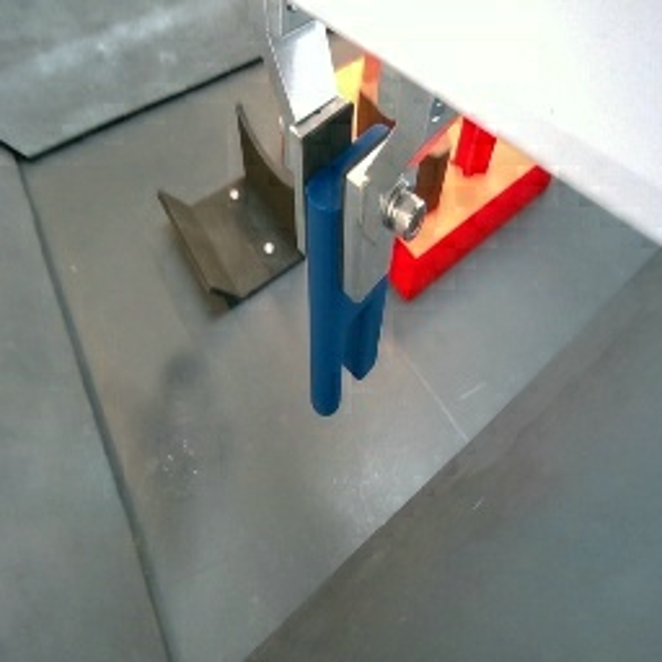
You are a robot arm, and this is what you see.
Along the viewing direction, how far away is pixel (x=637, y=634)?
~165mm

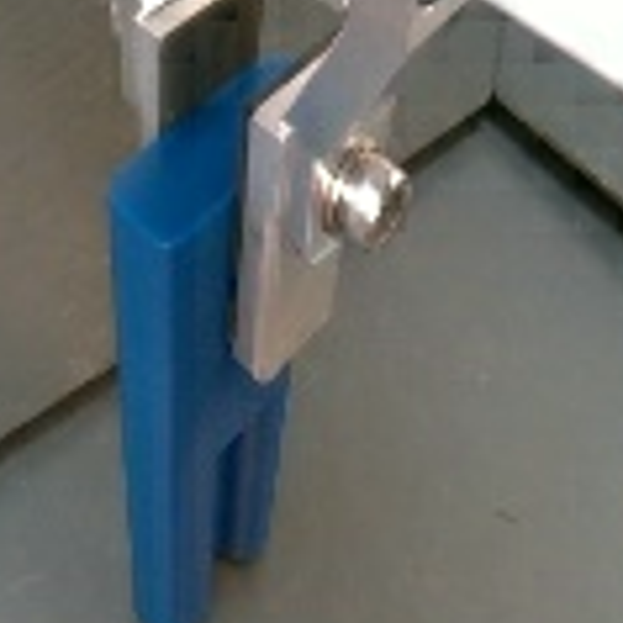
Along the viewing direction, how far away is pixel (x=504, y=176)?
~300mm

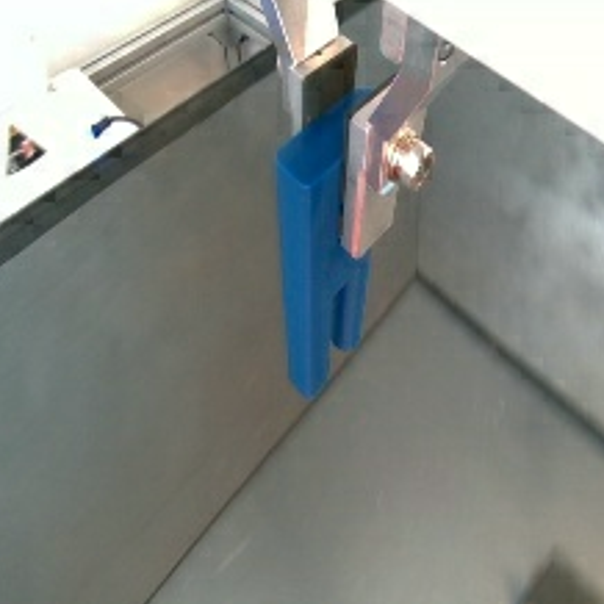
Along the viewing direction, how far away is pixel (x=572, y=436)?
~393mm

